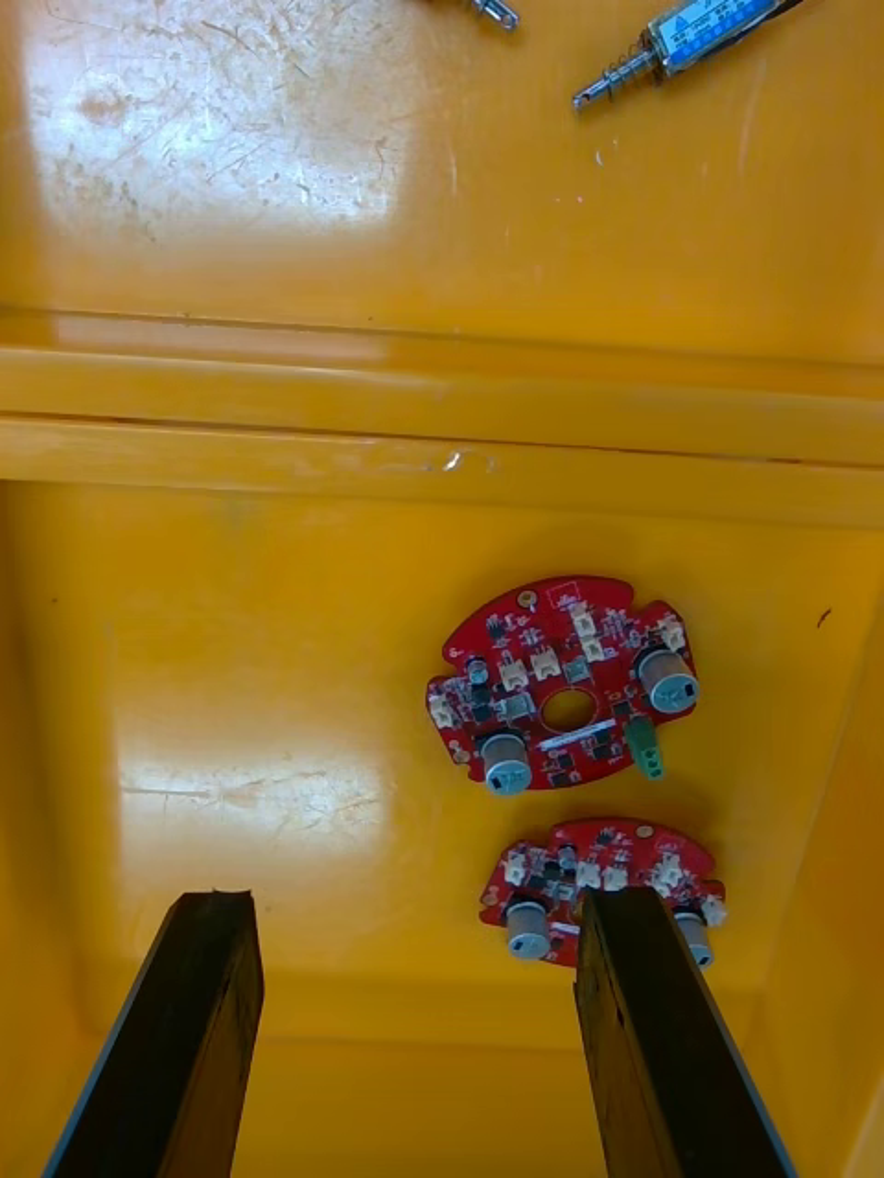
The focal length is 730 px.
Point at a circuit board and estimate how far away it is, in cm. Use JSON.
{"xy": [525, 648], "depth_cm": 24.2}
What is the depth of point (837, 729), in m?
0.266
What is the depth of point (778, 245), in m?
0.210
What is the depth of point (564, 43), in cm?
19.3
